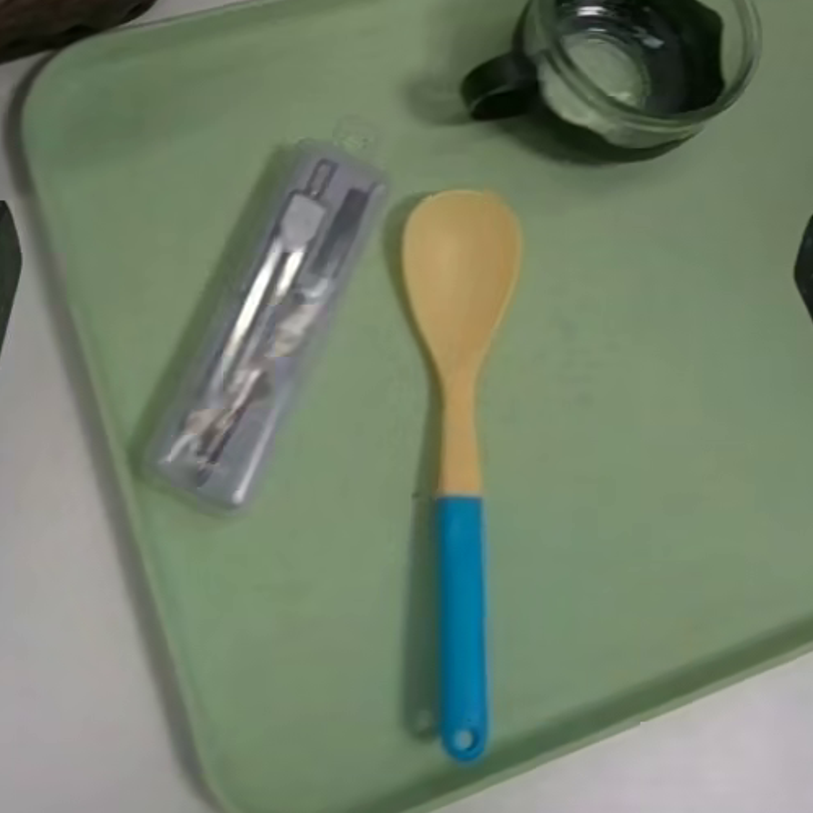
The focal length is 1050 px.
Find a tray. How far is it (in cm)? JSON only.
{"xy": [693, 531], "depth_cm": 35.1}
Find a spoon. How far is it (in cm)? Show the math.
Location: (461, 246)
Endpoints: (461, 191), (461, 761)
Size in the image = 761 − 191 = 570 px
True size ≈ 18.0 cm
Distance from the camera = focal length × true size ÷ size in the image = 1050 × 18.0 ÷ 570 = 33.2 cm
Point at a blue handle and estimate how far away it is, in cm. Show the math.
Location: (461, 531)
Endpoints: (461, 497), (463, 761)
Size in the image = √((463 − 461)² + (761 − 497)²) = 264 px
True size ≈ 7.6 cm
Distance from the camera = focal length × true size ÷ size in the image = 1050 × 7.6 ÷ 264 = 30.2 cm
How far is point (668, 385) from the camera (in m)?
0.365
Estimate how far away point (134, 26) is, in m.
0.374
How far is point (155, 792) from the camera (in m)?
0.308
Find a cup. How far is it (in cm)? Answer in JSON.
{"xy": [634, 18], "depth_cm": 39.0}
